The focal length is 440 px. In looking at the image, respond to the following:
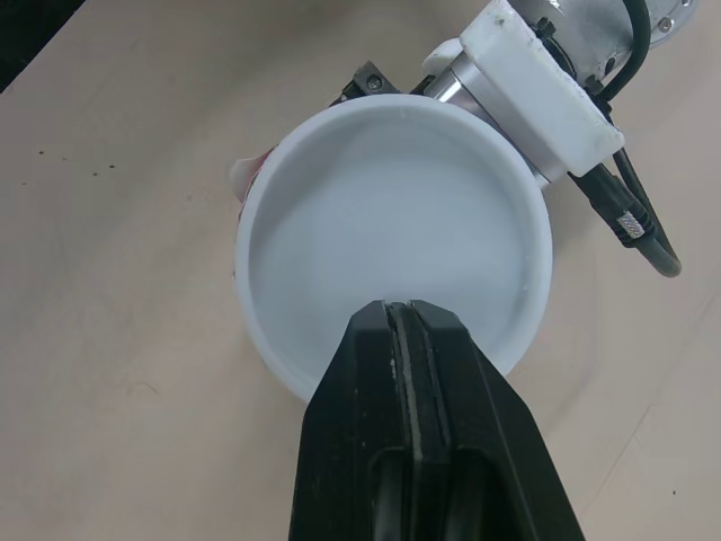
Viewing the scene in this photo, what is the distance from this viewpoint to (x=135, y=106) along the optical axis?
21.8 centimetres

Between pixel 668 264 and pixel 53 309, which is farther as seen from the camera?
pixel 53 309

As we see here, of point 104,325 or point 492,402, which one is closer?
point 492,402

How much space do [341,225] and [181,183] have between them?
15.3 centimetres

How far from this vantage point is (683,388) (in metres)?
0.28

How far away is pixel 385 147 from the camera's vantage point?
0.10m

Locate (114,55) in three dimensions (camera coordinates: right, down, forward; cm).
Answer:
(-12.3, -10.7, 21.6)

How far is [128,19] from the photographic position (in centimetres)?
21.7

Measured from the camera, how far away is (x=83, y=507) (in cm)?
22.1

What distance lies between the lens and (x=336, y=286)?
10.4 centimetres

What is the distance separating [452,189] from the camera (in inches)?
4.01

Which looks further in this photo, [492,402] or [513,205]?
[513,205]

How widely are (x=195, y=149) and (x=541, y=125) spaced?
0.577ft

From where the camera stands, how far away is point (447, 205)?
0.338 feet

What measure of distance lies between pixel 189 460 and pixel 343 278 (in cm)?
18.0

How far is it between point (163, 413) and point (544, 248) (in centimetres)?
20.8

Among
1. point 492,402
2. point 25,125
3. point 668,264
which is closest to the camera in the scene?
point 492,402

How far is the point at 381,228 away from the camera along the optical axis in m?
0.10

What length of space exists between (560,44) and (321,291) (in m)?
0.13

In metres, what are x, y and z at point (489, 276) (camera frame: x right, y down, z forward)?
(0.030, 0.001, 0.103)

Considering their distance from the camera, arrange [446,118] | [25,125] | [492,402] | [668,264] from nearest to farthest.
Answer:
[492,402]
[446,118]
[668,264]
[25,125]

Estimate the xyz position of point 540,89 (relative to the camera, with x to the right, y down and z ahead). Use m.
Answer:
(0.042, -0.043, 0.104)

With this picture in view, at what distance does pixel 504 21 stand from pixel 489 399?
85 mm
